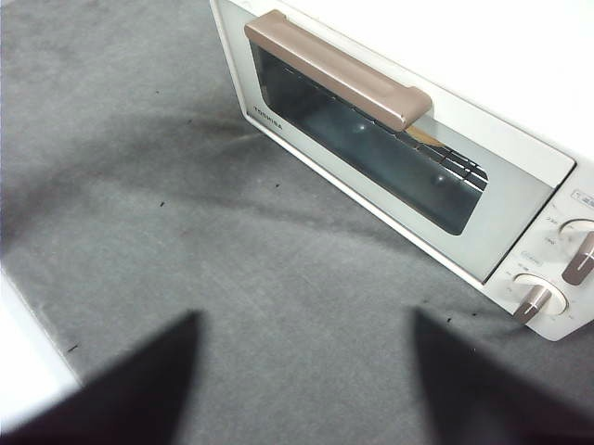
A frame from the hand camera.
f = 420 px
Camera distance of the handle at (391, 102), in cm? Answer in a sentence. The handle at (391, 102) has a depth from the camera of 23.9 centimetres.
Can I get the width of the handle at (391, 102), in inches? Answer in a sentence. The true width of the handle at (391, 102) is 1.0 inches.
